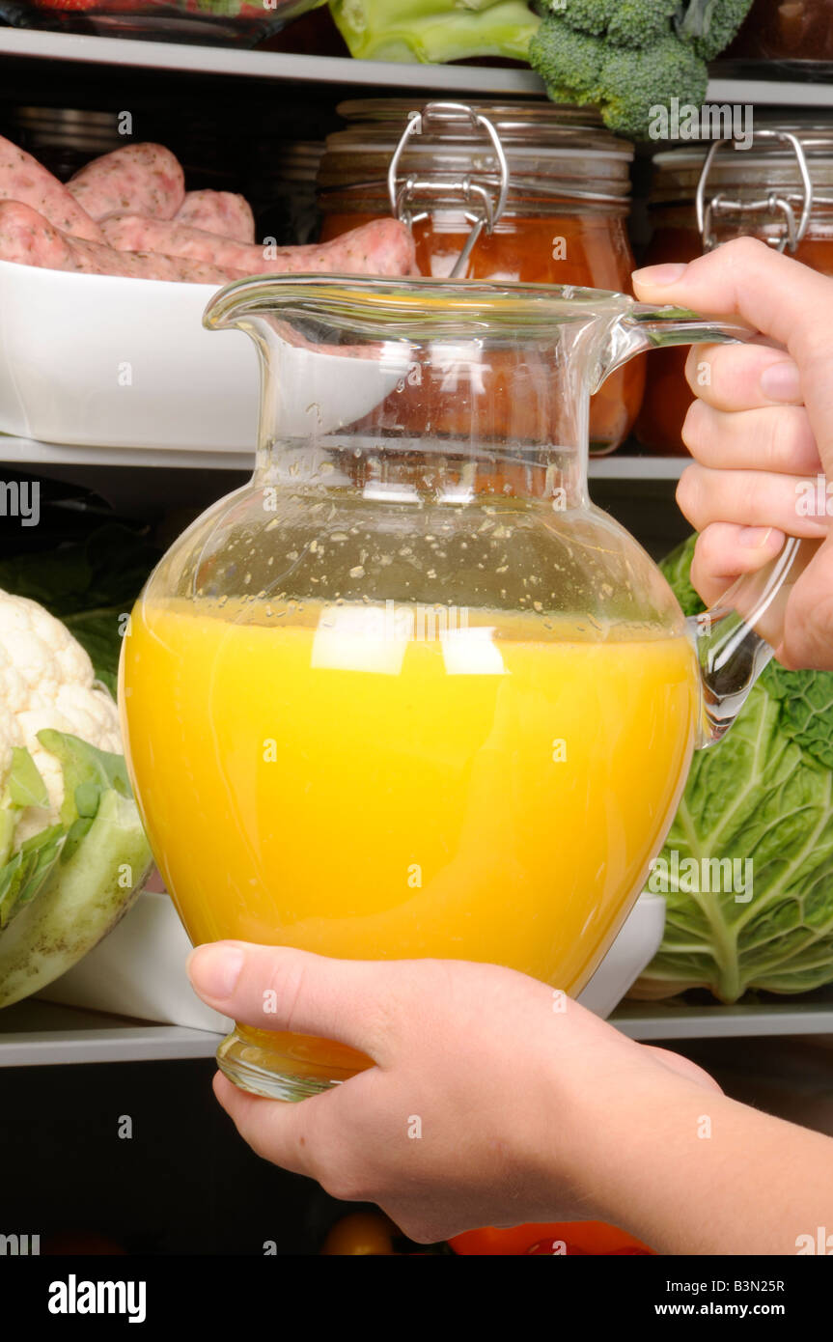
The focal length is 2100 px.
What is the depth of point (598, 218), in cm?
76.2
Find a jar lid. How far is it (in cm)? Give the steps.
Location: (465, 152)
Edges: (329, 144), (632, 157)
Size in pixels = sqrt((632 - 329)^2 + (157 - 144)^2) = 303 px
Physical size: about 10.8 cm
Distance from the camera = focal length * physical size / size in pixels = 2100 * 10.8 / 303 = 74.9 cm
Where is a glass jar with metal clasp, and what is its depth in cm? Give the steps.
Location: (495, 203)
Edges: (343, 103), (629, 289)
Size in pixels = sqrt((629 - 343)^2 + (289 - 103)^2) = 341 px
Physical size: about 12.2 cm
Distance from the camera = focal length * physical size / size in pixels = 2100 * 12.2 / 341 = 75.1 cm
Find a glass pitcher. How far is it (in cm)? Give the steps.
Location: (422, 651)
Edges: (341, 1080), (482, 289)
Size in pixels = sqrt((482 - 341)^2 + (1080 - 289)^2) = 803 px
Physical size: about 19.6 cm
Distance from the camera = focal length * physical size / size in pixels = 2100 * 19.6 / 803 = 51.3 cm
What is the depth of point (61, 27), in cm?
70.2
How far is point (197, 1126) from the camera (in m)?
0.88
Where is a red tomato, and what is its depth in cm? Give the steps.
Location: (547, 1232)
Edges: (451, 1241), (647, 1245)
Size in pixels = sqrt((647 - 451)^2 + (1245 - 1241)^2) = 196 px
Physical size: about 7.2 cm
Distance from the camera = focal length * physical size / size in pixels = 2100 * 7.2 / 196 = 77.1 cm
